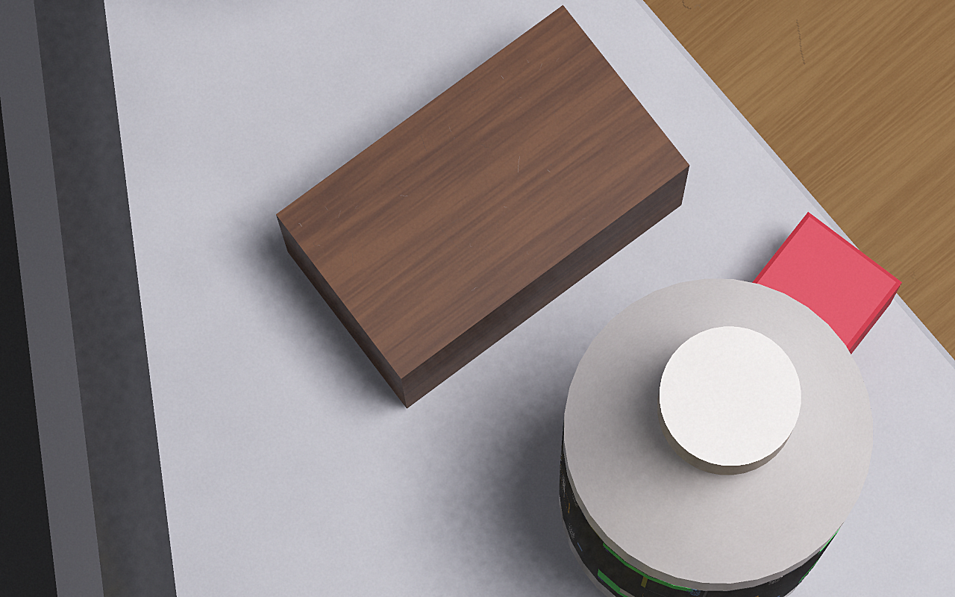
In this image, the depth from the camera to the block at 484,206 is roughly 82.1 cm.
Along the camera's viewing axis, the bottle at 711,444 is 70.7 cm out.
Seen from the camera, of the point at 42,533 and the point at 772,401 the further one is the point at 42,533.
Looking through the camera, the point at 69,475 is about 67.9 cm away.
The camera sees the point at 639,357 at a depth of 73.9 cm.
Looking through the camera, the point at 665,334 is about 74.0 cm away.
